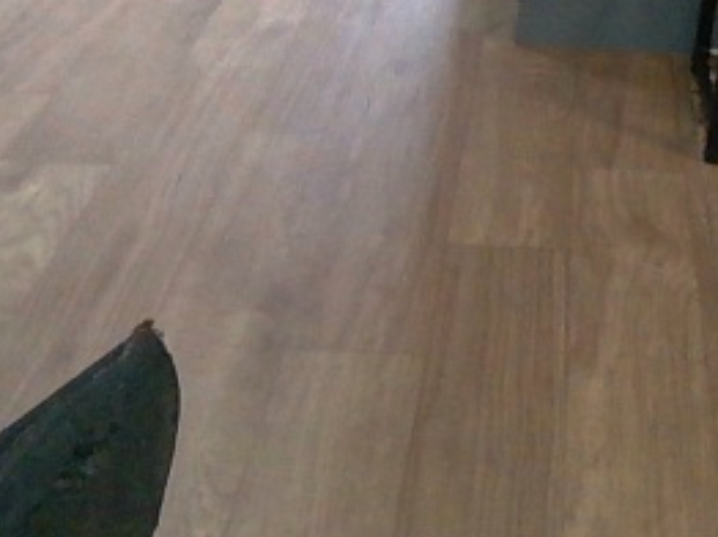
| camera range to the spot at pixel (593, 190) (centimeters) | 97.6 |
| camera range to the spot at pixel (215, 532) (centimeters) | 71.8 |
| camera range to the spot at pixel (69, 261) (centimeters) | 94.7 |
| camera range to the spot at pixel (656, 124) (centimeters) | 106.1 |
| camera range to the spot at pixel (374, 428) (centimeters) | 77.4 |
| camera range to the spot at pixel (124, 223) (centimeters) | 98.5 |
| measured distance the spot at pixel (124, 223) to the spot at pixel (215, 532) (centimeters) | 35.4 |
